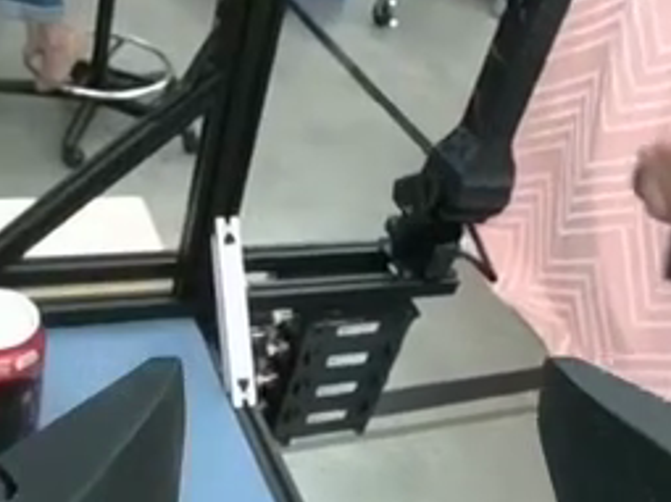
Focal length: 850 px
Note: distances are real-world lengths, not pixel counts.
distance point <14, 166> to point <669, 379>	1.8 m
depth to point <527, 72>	0.8 m
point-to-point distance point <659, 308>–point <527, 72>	1.5 m
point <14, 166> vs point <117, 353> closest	point <117, 353>
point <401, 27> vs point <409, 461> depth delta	2.3 m
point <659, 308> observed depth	2.1 m
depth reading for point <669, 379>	2.1 m
